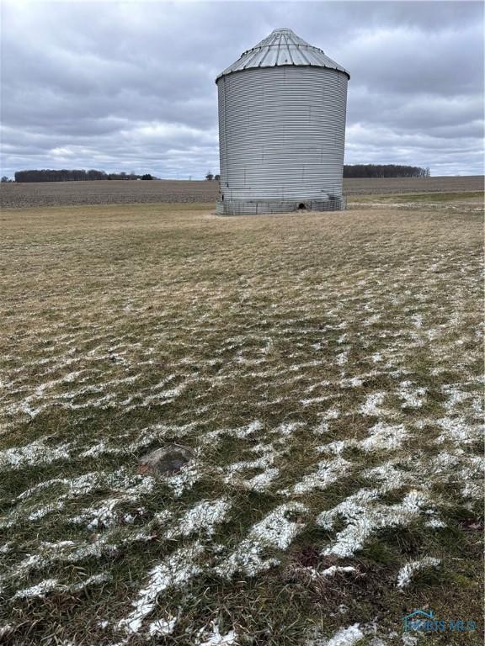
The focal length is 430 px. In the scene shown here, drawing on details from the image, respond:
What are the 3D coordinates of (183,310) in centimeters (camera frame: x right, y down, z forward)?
(-99, -21, 732)

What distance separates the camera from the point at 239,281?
9.27 m

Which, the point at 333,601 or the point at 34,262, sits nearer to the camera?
the point at 333,601

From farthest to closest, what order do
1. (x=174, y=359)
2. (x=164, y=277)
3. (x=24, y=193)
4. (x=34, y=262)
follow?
(x=24, y=193), (x=34, y=262), (x=164, y=277), (x=174, y=359)

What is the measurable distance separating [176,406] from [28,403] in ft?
5.00

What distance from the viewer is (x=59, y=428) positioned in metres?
3.96

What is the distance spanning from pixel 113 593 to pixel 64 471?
1281 millimetres

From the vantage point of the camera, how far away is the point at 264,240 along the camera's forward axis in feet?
49.1

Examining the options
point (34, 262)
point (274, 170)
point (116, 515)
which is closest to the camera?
point (116, 515)

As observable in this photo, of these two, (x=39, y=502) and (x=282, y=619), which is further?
(x=39, y=502)

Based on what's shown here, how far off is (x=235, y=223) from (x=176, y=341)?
52.8 ft

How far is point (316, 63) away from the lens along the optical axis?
2523 centimetres

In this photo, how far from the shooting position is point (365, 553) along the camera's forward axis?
2566mm

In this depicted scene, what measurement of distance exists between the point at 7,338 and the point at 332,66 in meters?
26.7

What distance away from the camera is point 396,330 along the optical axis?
6.18 metres

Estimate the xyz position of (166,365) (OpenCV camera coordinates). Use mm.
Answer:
(-924, 515, 5230)

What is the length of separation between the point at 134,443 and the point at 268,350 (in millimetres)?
2368

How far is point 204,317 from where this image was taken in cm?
696

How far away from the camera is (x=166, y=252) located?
43.1 ft

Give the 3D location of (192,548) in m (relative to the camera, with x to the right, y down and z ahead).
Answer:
(-0.31, 1.38, 2.64)

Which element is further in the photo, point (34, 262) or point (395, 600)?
point (34, 262)

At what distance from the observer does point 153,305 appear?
25.1 ft

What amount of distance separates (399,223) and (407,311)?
41.2ft
